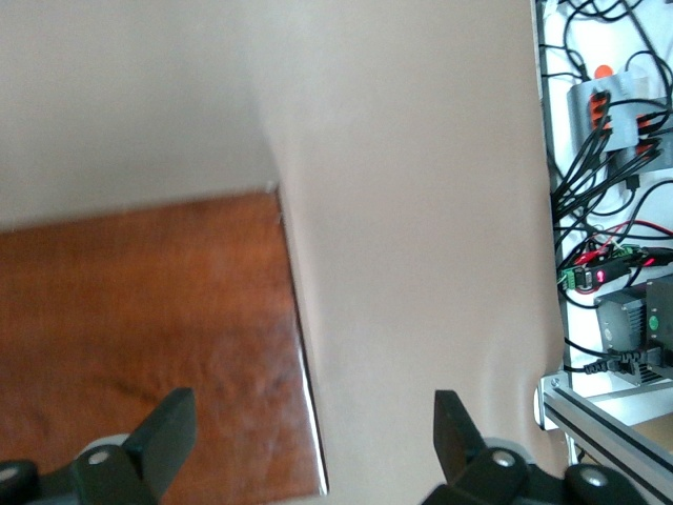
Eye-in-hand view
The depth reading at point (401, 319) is 55.5 cm.
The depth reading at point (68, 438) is 31.2 cm.
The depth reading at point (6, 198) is 49.0 cm.
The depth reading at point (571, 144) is 56.2 cm.
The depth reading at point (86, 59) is 48.3 cm.
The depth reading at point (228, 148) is 51.1 cm.
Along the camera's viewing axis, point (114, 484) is 9.0 cm out.
